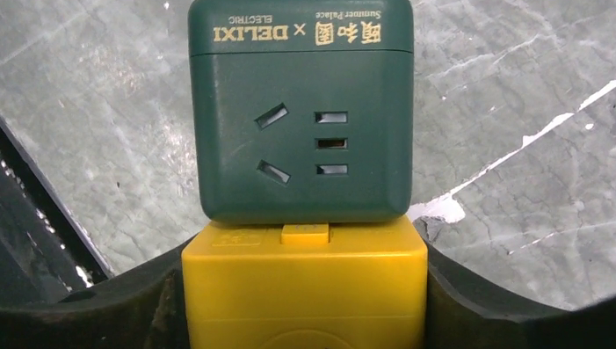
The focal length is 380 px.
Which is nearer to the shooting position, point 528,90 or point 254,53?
point 254,53

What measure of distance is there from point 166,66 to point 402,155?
0.107 meters

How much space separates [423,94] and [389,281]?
0.287ft

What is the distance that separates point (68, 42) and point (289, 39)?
0.115m

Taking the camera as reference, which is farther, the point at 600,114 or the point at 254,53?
the point at 600,114

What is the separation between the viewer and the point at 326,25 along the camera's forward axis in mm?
89

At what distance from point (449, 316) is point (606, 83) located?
12.9cm

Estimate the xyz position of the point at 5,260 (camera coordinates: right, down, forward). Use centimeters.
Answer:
(-12.4, 3.5, 16.1)

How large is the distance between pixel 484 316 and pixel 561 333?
1.8 centimetres

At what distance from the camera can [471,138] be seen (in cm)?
14.7

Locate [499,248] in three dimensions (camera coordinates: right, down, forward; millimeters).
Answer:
(78, 30, 149)

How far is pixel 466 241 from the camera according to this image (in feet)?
0.491

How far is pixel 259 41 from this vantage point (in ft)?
0.294

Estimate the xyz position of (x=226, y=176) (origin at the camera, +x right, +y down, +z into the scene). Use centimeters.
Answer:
(-1.9, 0.0, 9.2)

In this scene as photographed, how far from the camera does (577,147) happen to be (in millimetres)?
145

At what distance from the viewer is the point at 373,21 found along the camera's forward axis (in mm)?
88

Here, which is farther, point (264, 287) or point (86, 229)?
point (86, 229)

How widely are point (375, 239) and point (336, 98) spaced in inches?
1.40

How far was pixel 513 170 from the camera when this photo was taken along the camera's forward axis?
147mm

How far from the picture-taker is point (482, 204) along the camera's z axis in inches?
5.84

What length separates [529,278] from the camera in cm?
14.8
